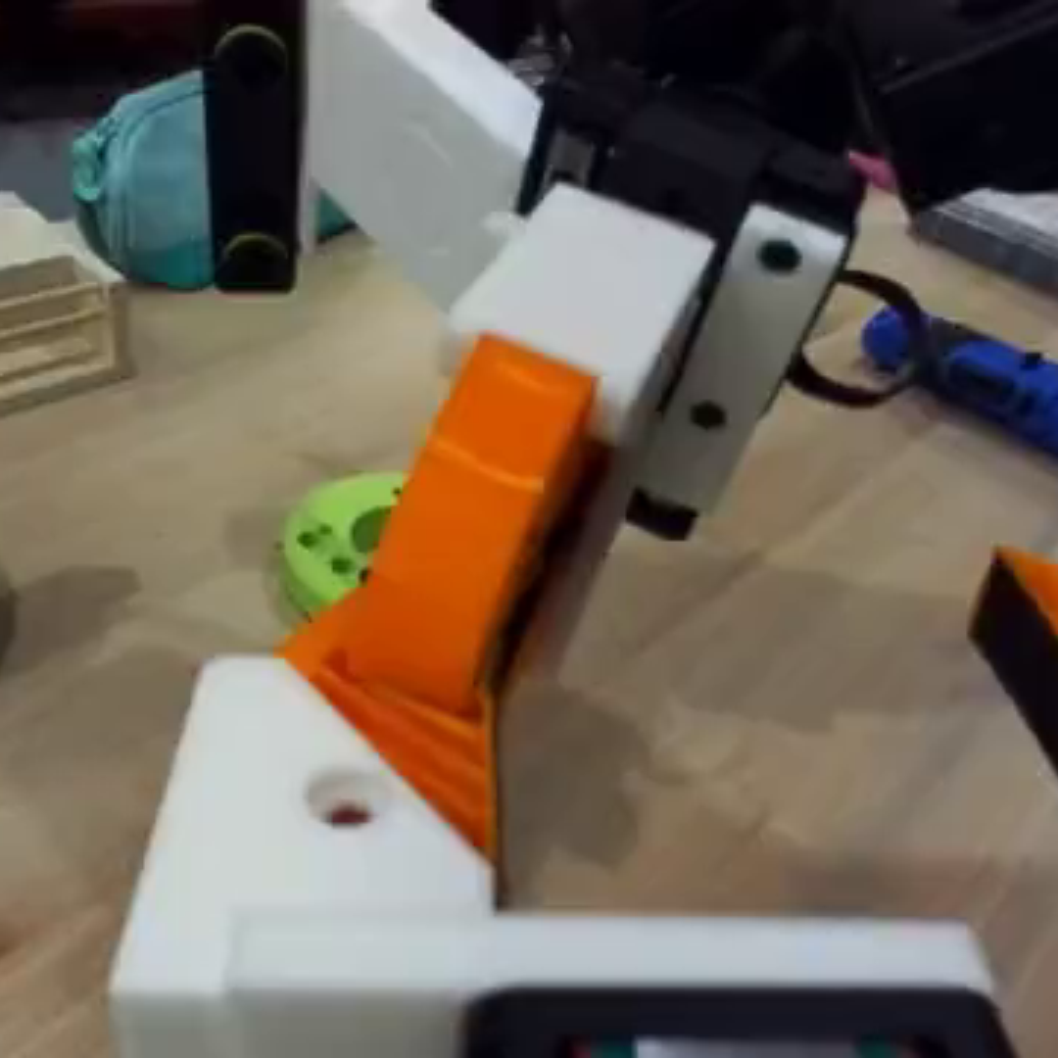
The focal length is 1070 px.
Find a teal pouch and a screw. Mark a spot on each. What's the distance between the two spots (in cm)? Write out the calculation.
Teal pouch: pixel (139, 166), depth ≈ 55.7 cm
Screw: pixel (780, 254), depth ≈ 20.3 cm
Offset across the image ≈ 27.5 cm
Depth offset = 55.7 - 20.3 = 35.4 cm
Total distance = √(offset across the image² + depth offset²) = √(27.5² + 35.4²) = 44.8 cm
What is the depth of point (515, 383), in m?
0.152
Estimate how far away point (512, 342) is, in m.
0.161
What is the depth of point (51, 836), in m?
0.320
